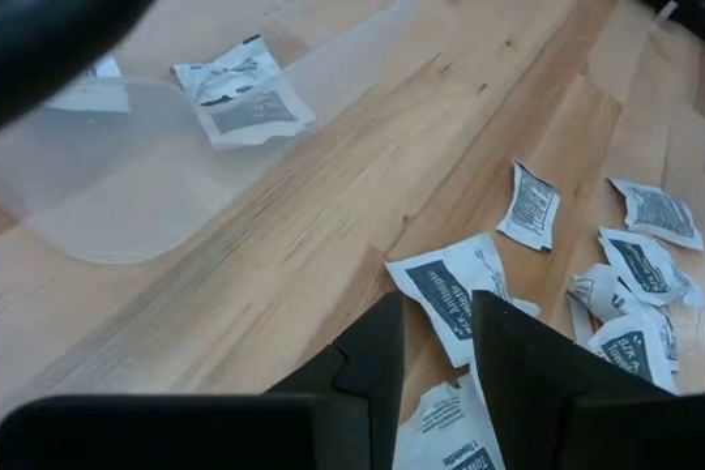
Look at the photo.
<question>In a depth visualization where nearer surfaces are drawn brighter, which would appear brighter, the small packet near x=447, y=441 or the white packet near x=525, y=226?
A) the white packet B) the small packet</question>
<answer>B</answer>
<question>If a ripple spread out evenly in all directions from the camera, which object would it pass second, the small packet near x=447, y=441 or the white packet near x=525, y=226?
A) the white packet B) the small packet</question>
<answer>A</answer>
